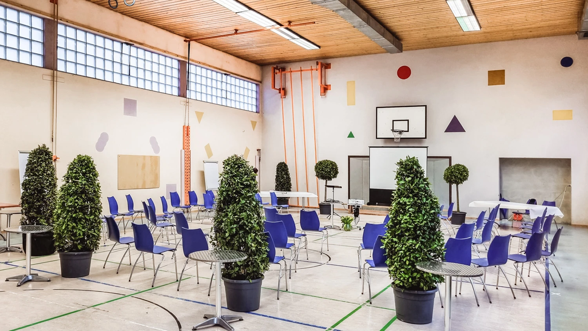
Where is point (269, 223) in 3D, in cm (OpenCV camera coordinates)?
(-35, 81, 606)

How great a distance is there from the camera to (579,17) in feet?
35.3

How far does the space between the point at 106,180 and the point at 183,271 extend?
641 cm

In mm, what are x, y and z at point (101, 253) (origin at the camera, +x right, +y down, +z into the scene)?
(-3319, 1526, 7488)

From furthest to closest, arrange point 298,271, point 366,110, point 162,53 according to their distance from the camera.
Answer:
point 366,110 > point 162,53 > point 298,271

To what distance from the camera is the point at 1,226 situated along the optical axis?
9.01m

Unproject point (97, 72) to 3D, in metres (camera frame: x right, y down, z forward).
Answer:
(-4.95, -2.33, 10.90)

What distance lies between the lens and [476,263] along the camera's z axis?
207 inches

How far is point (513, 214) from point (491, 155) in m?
2.07

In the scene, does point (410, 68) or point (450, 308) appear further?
point (410, 68)

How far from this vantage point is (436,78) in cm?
1401

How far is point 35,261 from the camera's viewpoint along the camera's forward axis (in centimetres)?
673

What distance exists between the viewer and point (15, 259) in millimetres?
6945

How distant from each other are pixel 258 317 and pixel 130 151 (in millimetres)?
8563

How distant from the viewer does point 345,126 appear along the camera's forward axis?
50.5 feet

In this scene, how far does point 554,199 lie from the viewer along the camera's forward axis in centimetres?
1298

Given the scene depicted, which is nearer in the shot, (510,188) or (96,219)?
(96,219)

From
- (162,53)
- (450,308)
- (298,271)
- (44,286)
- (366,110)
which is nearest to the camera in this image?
(450,308)

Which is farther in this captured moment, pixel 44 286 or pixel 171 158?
pixel 171 158

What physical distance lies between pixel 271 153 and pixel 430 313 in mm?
12917

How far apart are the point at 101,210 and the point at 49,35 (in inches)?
230

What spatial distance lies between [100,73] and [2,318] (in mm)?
8033

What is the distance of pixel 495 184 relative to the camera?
13250mm
